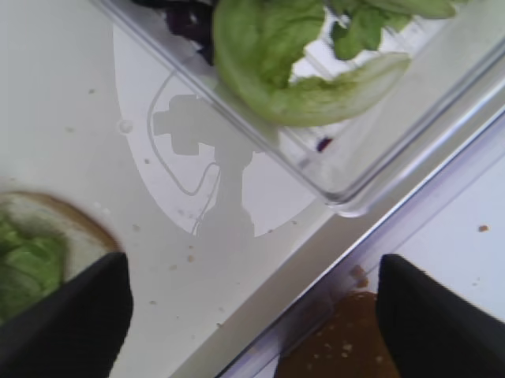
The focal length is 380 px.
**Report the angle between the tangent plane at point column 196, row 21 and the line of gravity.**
66°

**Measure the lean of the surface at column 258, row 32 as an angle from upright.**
62°

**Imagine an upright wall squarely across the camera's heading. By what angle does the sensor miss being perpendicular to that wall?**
22°

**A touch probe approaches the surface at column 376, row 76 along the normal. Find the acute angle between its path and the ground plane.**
63°

